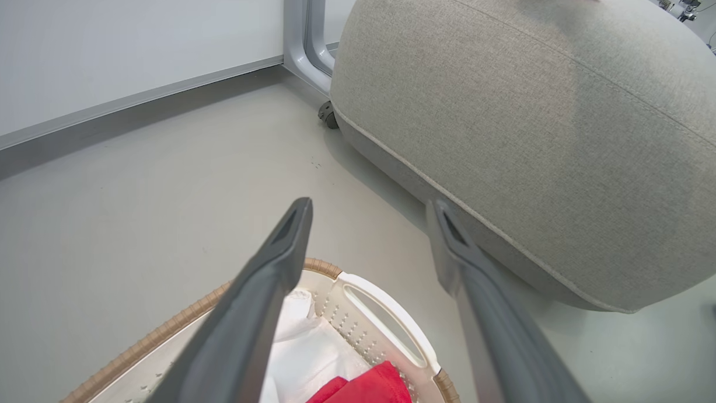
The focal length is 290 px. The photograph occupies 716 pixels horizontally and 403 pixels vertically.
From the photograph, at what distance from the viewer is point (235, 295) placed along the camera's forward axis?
6.7 cm

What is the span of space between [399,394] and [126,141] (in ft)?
1.85

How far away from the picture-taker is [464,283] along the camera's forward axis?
0.08 metres

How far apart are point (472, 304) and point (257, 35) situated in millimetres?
636

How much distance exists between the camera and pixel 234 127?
0.56m

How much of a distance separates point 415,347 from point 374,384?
60mm

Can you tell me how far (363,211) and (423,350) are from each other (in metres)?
0.29

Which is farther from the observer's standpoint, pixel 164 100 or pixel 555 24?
pixel 164 100

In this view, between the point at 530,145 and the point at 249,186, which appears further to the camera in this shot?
the point at 249,186

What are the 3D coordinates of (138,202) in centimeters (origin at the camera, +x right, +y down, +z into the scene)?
(-32.8, 0.1, 42.1)

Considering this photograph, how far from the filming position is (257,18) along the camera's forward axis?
524 millimetres

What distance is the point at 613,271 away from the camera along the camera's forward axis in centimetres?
31.9

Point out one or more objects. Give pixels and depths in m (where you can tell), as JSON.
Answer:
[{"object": "seat", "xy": [542, 136], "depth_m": 0.296}, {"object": "caster", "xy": [328, 113]}]

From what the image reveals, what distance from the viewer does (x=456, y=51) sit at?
315mm

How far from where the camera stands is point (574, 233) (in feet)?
1.06

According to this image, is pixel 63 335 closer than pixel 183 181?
Yes

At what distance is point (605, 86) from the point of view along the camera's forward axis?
26.3 cm

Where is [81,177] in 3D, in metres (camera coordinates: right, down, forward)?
(-0.424, -0.037, 0.421)
